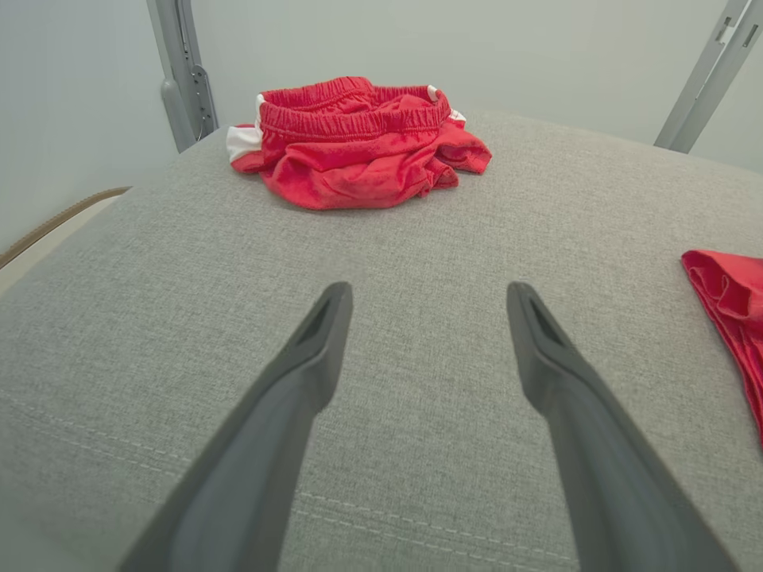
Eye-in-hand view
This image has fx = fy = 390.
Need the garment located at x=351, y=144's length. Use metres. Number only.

0.204

